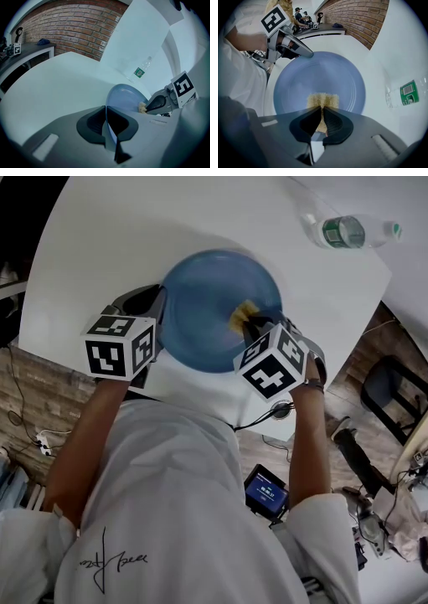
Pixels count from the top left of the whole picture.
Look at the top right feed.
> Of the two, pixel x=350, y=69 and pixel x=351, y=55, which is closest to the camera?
Pixel x=350, y=69.
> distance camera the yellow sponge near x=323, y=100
0.119 m.
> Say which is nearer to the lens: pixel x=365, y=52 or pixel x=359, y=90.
Pixel x=359, y=90.
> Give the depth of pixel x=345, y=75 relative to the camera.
0.140 m.
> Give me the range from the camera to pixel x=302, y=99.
0.136 m.
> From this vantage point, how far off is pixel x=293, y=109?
0.124 m.
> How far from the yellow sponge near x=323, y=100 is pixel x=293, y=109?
0.093 m.
